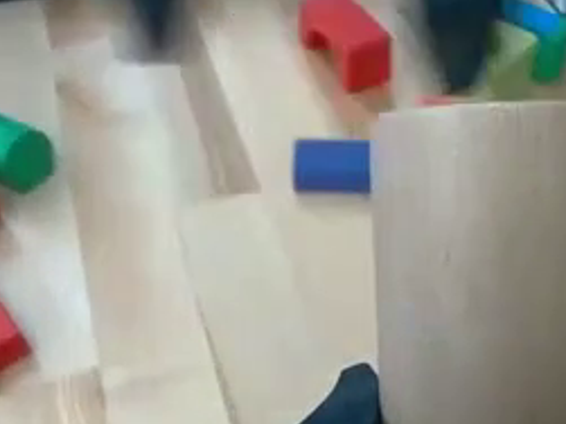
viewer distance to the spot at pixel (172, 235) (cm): 36.4
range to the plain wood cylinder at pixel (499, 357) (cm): 7.3
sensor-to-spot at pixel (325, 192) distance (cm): 37.6
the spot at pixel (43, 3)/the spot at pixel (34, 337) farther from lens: spot at pixel (43, 3)
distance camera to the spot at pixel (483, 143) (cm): 7.3
